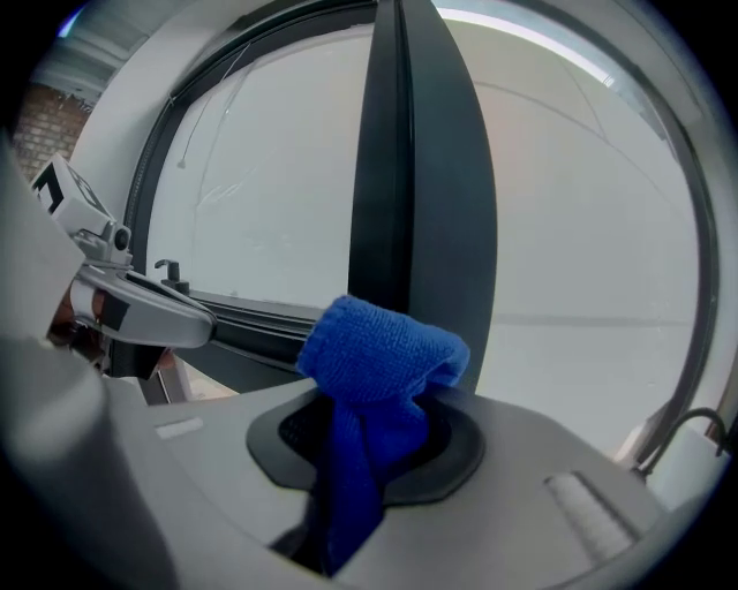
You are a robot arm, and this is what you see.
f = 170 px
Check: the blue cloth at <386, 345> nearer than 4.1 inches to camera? Yes.
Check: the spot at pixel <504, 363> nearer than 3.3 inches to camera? No.
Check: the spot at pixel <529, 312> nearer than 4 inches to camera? No.
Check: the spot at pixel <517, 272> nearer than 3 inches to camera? No.
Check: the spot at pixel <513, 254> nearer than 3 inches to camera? No.
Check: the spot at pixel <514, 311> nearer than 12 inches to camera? Yes.
